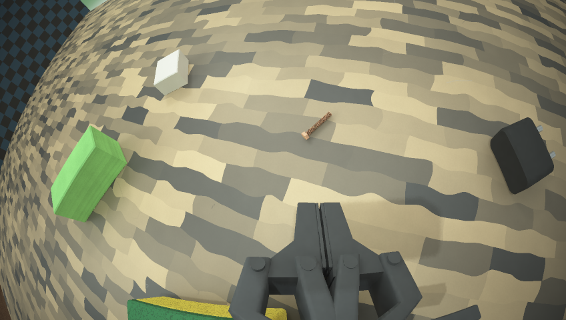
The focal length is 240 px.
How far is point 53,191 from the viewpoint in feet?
0.497

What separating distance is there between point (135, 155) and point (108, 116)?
9.2 centimetres

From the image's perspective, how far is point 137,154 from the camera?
18.2 centimetres

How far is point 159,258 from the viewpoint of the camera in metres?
0.141

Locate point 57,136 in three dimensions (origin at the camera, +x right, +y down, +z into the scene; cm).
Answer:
(-35.7, -3.7, 26.4)

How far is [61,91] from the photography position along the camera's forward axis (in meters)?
0.331

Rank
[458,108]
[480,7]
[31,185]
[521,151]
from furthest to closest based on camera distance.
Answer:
[31,185] > [480,7] > [458,108] > [521,151]

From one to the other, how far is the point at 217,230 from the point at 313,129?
0.083 metres

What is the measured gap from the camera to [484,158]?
4.29 inches

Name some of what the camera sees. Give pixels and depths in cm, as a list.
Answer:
- bolt (316, 125): 14.2 cm
- charger (522, 155): 8.3 cm
- block (171, 73): 18.1 cm

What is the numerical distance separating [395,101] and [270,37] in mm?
118

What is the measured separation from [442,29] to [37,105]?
81.4cm

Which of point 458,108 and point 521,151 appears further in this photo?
point 458,108

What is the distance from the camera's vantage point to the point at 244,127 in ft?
0.525

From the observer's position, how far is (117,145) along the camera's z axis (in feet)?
0.623

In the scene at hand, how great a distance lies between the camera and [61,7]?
48.0cm

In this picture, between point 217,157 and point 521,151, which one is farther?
point 217,157

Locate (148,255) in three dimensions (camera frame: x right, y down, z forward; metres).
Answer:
(-0.095, 0.067, 0.144)
